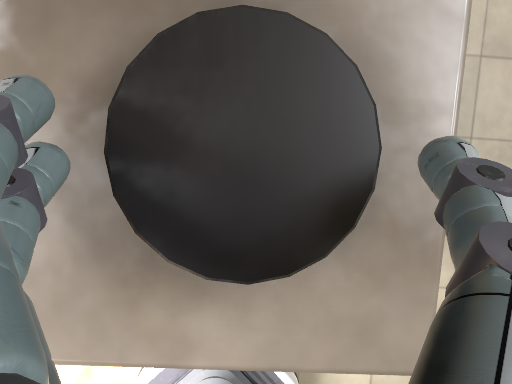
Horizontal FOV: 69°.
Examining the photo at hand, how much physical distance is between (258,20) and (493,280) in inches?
4.14

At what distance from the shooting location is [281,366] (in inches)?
7.28

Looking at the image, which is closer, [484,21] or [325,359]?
[325,359]

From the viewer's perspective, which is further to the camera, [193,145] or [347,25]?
[347,25]

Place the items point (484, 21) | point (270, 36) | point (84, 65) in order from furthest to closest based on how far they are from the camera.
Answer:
point (484, 21) > point (84, 65) > point (270, 36)

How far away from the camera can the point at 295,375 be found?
1.330m

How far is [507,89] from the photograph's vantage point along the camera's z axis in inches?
56.34

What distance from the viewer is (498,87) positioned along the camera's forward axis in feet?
4.686

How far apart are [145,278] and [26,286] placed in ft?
0.180

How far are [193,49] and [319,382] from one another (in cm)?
163.2

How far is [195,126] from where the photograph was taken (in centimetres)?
13.1

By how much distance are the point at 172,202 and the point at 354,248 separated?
0.093 meters

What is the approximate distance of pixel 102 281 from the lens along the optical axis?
176mm

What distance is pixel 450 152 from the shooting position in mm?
118

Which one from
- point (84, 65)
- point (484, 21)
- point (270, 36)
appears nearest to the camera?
point (270, 36)

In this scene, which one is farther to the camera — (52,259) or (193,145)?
(52,259)

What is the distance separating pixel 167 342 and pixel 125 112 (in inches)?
4.42

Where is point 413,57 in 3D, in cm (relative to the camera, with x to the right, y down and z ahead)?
(7.3, -6.2, 17.3)

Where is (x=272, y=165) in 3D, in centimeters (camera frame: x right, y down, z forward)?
(0.6, -0.9, 13.4)

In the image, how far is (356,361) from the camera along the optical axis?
0.611ft

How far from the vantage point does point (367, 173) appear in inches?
5.37

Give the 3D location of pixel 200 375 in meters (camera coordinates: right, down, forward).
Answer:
(-0.166, 0.549, 1.120)

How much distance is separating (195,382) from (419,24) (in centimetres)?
116.8
